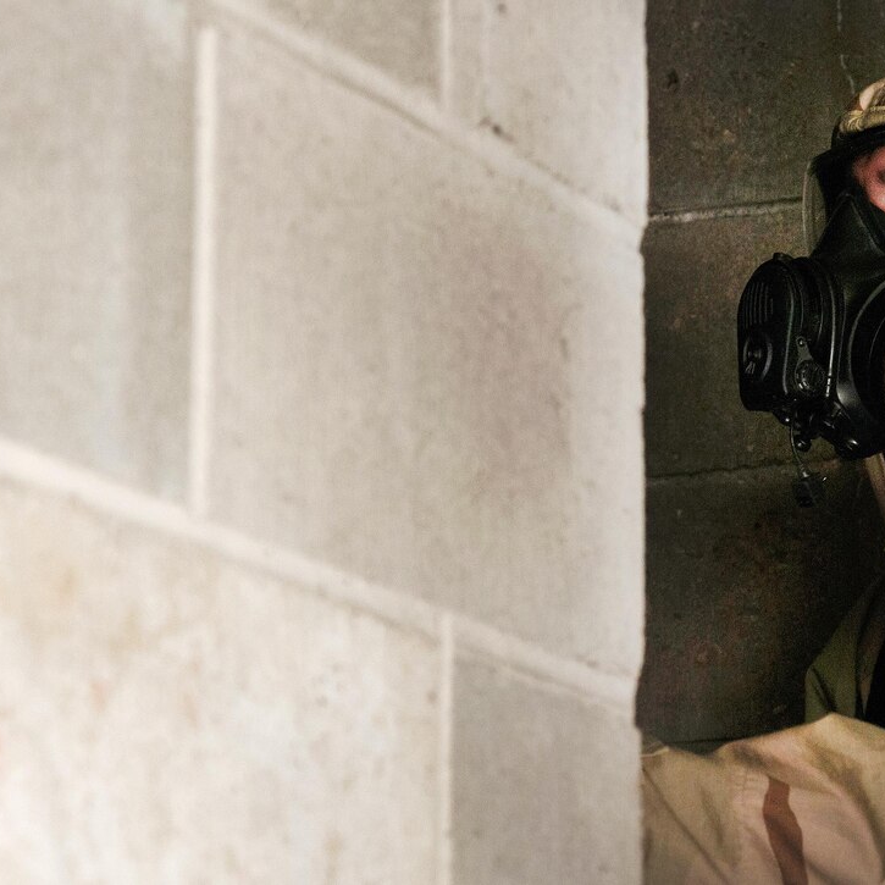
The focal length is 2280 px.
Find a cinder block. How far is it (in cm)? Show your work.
Location: (421, 363)
Endpoints: (225, 44), (629, 671)
Apparent span = √((629 − 225)² + (671 − 44)²) = 746 px
True span ≈ 29.3 cm
Distance from the camera = focal length × true span / apparent span = 2280 × 29.3 / 746 = 89.5 cm
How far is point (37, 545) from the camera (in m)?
0.782
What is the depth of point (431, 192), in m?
0.902
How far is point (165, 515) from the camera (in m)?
0.810
